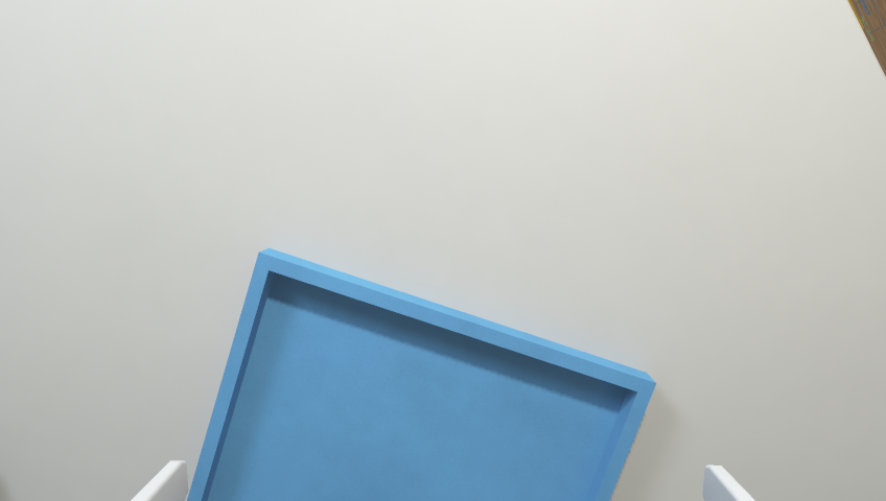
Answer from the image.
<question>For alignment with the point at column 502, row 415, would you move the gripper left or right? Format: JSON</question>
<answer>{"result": "right"}</answer>
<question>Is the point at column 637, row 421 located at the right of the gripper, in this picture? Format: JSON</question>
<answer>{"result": true}</answer>
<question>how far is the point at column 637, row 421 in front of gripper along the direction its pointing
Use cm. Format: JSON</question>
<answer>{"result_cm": 11.6}</answer>
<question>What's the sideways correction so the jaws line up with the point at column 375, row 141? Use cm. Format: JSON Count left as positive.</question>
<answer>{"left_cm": 2.9}</answer>
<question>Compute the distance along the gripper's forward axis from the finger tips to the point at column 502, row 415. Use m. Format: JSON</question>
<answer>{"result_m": 0.127}</answer>
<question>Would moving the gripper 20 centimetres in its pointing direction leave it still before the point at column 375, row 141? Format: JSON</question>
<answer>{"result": false}</answer>
